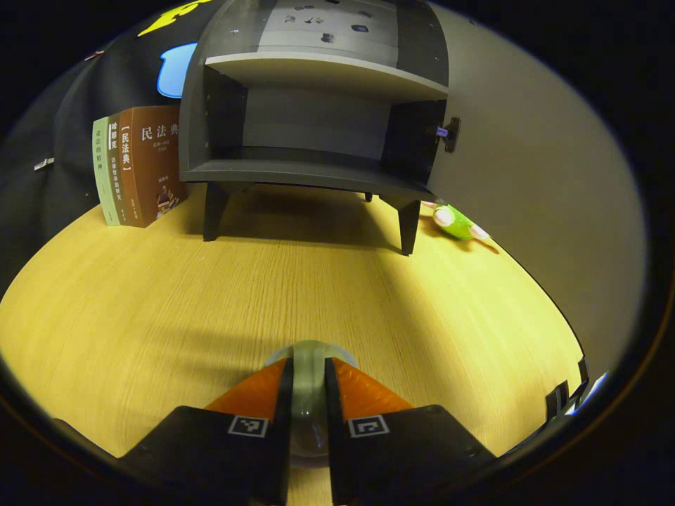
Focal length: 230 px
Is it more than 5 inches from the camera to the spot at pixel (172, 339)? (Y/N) Y
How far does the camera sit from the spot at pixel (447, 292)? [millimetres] 314 millimetres
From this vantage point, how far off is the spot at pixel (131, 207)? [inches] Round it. 11 inches
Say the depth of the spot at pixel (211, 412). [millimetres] 57 millimetres
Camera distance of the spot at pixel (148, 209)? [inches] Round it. 12 inches
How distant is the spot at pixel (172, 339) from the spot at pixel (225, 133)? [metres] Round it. 0.39 metres
